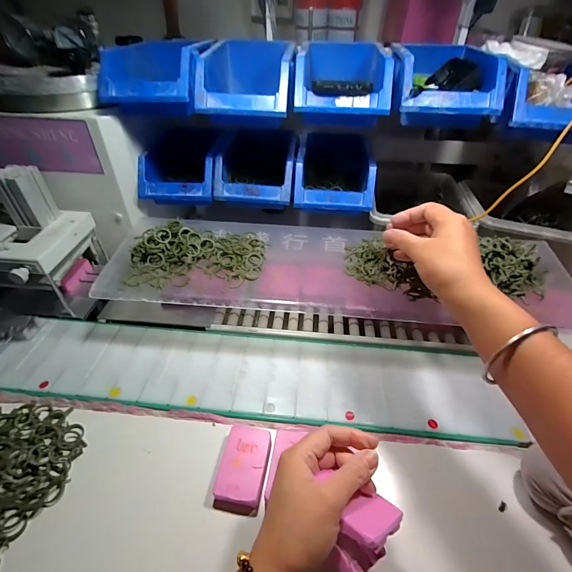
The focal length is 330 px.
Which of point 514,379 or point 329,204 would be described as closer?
point 514,379

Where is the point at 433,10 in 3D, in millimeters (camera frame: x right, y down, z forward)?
(270, -503, 602)

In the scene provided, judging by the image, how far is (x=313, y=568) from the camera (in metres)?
0.227

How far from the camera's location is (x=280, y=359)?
0.441m

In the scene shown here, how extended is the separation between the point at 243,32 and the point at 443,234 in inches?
27.12

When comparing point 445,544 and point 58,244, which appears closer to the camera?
point 445,544

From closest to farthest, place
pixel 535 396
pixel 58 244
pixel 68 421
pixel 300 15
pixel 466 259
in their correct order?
1. pixel 535 396
2. pixel 466 259
3. pixel 68 421
4. pixel 58 244
5. pixel 300 15

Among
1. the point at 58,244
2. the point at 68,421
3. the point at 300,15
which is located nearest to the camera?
the point at 68,421

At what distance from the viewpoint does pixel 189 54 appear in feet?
1.387

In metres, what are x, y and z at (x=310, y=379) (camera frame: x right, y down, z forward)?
(0.031, 0.119, 0.420)

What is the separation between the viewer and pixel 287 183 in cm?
50.5

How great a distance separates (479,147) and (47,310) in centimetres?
80.0

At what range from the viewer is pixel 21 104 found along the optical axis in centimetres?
47.1

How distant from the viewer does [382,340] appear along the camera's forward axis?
47.6 centimetres

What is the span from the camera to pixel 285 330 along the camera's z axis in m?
0.493

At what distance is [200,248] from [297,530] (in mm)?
328

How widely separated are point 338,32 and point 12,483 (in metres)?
0.846

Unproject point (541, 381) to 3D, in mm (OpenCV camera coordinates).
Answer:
(182, 68, 235)

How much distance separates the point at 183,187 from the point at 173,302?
21.2cm

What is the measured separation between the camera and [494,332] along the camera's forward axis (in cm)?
26.2

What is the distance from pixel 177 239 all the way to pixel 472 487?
44.1 centimetres

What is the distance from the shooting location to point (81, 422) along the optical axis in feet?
1.243

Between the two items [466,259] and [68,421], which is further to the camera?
[68,421]
